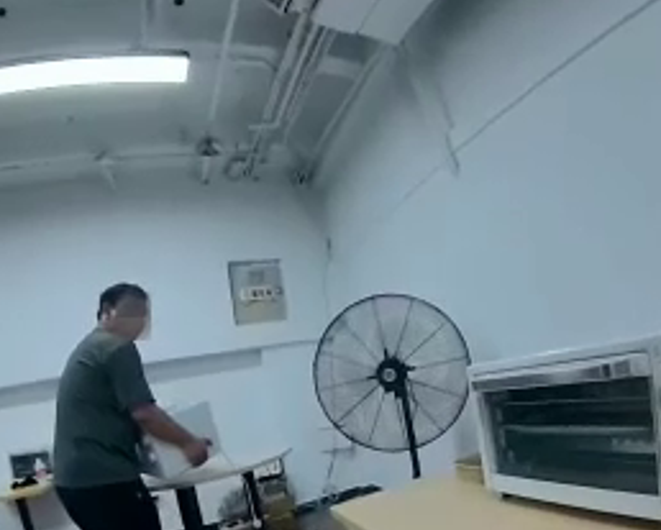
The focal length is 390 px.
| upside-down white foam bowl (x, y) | not in the image |
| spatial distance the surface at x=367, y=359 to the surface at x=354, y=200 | 1.59 meters |
